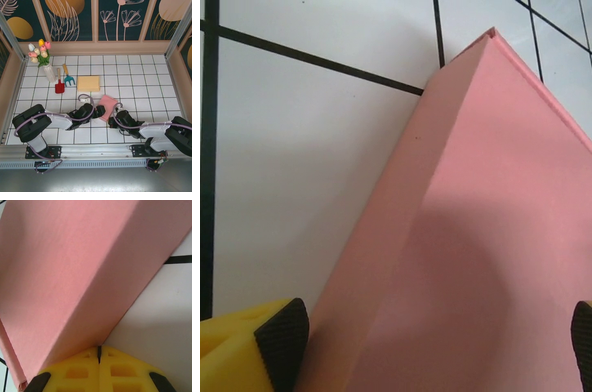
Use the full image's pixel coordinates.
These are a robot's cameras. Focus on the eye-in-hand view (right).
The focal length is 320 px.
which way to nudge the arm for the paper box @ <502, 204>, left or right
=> Right.
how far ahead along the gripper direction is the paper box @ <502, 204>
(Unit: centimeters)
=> That'd be 3.4 cm.
